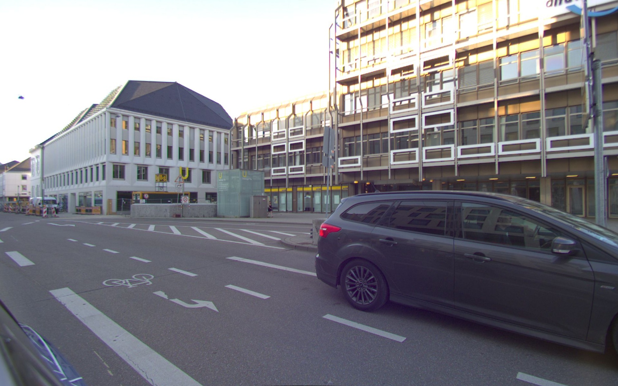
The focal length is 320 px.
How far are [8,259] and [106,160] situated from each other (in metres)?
37.3

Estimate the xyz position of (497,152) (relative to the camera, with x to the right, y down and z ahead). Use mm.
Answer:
(12813, -2554, 21291)

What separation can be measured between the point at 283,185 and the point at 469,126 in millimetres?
20610

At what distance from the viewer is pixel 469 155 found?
73.2 feet

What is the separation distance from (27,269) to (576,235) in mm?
9107

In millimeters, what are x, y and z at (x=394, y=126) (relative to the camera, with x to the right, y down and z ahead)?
(7542, -5290, 26729)

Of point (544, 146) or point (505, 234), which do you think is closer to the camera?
point (505, 234)

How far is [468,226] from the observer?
3.26 m

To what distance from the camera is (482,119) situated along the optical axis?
2294 centimetres

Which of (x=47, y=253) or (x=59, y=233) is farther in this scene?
(x=59, y=233)

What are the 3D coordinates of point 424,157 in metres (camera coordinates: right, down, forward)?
(9.08, -2.54, 24.17)

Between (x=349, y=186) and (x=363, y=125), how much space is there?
21.2 ft

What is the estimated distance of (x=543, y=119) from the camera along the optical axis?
19.8 metres

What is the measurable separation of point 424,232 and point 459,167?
22.7 meters

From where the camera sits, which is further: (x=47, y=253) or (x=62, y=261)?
(x=47, y=253)

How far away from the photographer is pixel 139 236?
40.6ft

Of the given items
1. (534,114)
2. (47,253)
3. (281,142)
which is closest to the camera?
(47,253)

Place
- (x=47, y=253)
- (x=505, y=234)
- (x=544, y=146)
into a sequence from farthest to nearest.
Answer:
(x=544, y=146) > (x=47, y=253) > (x=505, y=234)

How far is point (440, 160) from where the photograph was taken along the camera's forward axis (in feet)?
77.0

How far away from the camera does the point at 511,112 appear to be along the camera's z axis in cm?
2173

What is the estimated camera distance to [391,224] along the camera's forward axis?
3776 mm

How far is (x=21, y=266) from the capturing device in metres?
6.99

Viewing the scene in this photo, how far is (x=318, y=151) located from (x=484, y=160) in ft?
61.6
